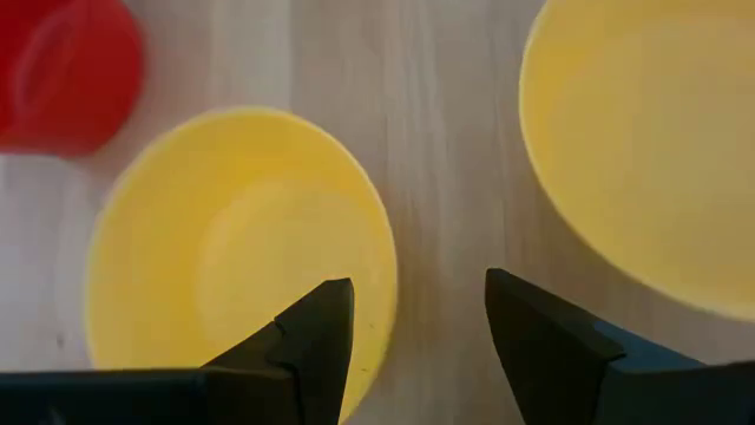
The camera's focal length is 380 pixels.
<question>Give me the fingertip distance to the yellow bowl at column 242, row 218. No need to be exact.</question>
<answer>10cm</answer>
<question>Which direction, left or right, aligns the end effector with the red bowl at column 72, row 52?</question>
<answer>left</answer>
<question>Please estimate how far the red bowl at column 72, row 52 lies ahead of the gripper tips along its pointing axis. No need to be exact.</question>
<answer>9cm</answer>
